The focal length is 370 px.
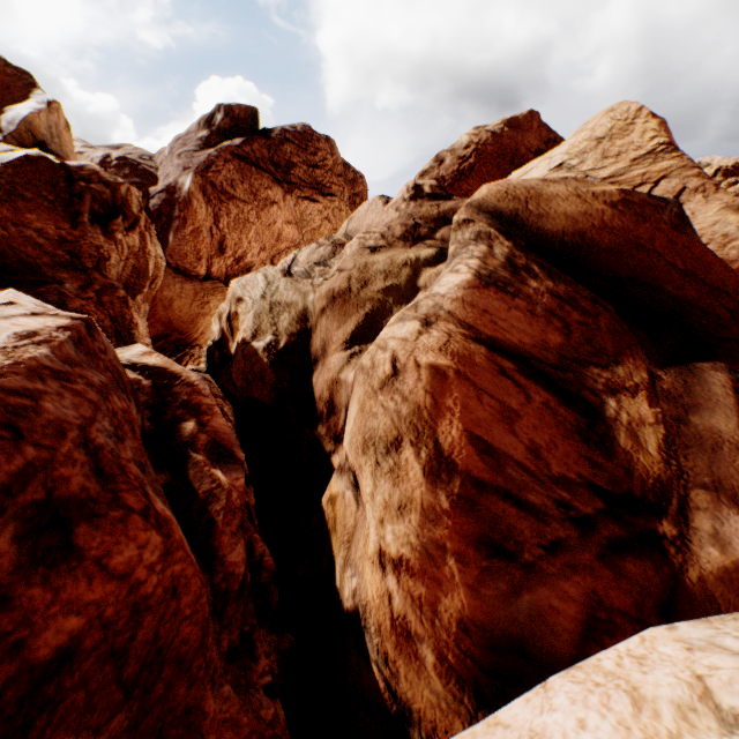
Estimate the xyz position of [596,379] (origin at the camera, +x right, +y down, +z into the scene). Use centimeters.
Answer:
(381, 16, 621)

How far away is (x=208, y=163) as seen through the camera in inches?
1025

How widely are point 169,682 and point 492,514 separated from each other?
3.55 metres

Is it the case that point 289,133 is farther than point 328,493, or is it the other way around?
point 289,133

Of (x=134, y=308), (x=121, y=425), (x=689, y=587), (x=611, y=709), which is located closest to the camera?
(x=611, y=709)

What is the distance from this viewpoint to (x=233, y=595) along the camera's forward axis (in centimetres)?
418

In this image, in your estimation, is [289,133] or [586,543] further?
[289,133]

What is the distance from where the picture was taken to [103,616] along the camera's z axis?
2.26m

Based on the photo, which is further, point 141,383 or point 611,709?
point 141,383

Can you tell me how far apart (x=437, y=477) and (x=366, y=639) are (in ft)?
7.67

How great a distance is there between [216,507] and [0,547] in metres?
2.65

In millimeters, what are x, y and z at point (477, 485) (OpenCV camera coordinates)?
(1333, 1433, 4562)

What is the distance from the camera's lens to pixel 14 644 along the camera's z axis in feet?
6.02

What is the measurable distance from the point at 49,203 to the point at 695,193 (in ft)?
133

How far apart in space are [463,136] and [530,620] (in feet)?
207

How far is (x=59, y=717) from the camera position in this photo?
6.45ft

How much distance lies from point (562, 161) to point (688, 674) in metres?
42.9

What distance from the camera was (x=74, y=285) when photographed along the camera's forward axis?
8297 mm

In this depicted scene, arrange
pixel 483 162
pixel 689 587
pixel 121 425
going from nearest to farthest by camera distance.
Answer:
pixel 121 425
pixel 689 587
pixel 483 162

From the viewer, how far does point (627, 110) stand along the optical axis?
34.6 m

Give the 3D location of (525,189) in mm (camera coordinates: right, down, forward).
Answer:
(3278, -3762, 7742)

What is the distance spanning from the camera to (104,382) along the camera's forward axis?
3.06 metres

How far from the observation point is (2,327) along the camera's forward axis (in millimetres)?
2686
